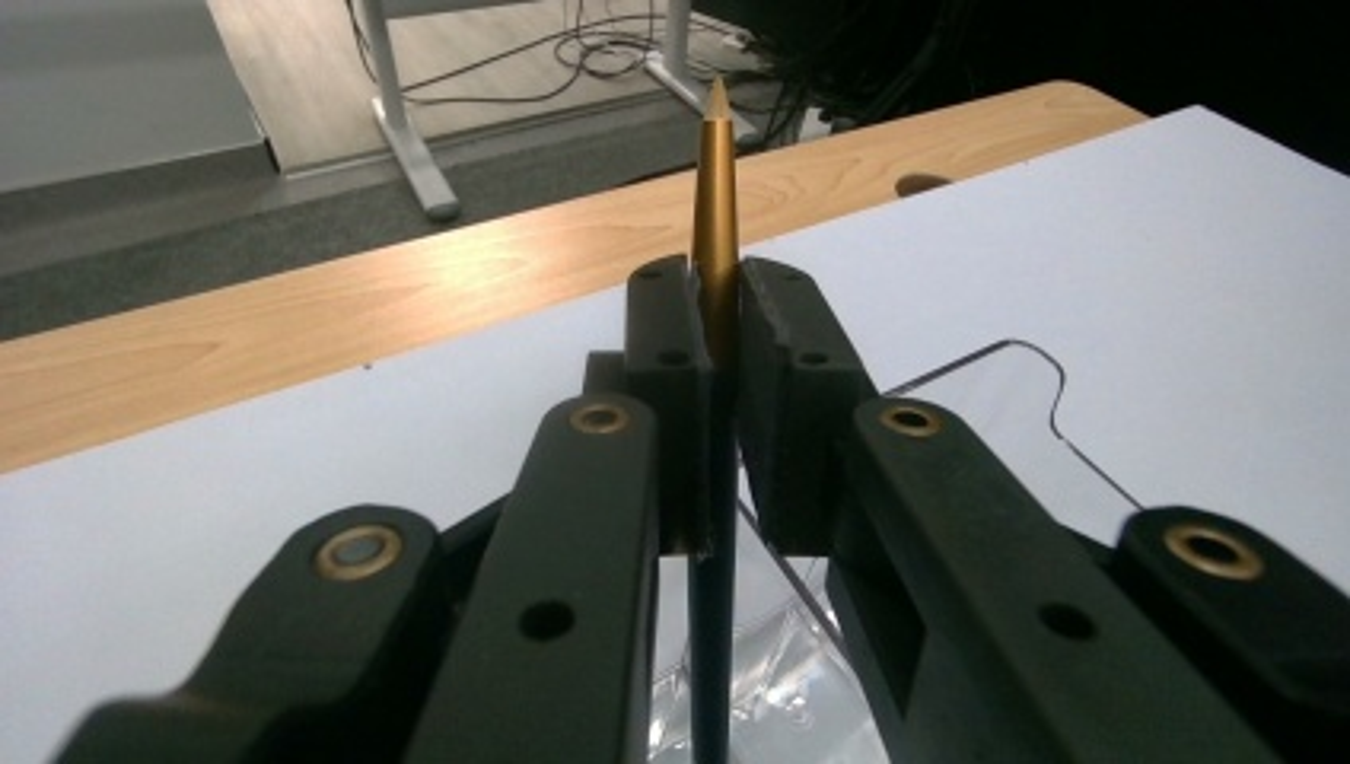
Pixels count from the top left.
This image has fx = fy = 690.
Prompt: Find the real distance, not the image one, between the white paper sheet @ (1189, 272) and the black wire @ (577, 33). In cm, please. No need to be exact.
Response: 209 centimeters.

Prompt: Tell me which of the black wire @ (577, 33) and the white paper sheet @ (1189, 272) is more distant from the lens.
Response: The black wire.

